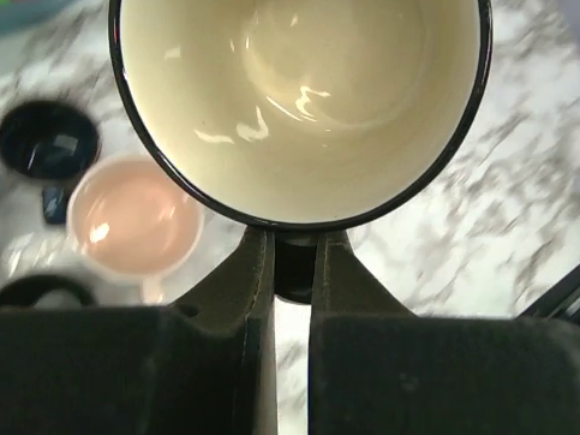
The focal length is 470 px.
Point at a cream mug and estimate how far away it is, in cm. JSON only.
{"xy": [297, 39], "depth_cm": 15.2}
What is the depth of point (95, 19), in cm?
41.2
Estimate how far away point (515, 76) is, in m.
0.628
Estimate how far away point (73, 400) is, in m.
0.030
